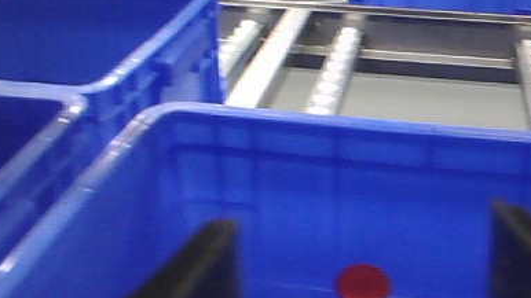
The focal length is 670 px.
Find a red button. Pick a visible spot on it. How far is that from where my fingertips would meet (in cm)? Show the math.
Where the fingertips would meet: pixel (362, 260), depth ≈ 11.7 cm
Red button: pixel (361, 284), depth ≈ 46.0 cm
Forward = object depth - fingertip depth = 46.0 - 11.7 = 34.3 cm
Right of the fingertips ≈ 0.1 cm
Down from the fingertips ≈ 10.9 cm
Total distance = √(forward² + right² + down²) = √(34.3² + 0.1² + 10.9²) = 36.0 cm
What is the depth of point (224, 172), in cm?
52.0
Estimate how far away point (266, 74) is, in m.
0.917
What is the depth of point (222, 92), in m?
0.821
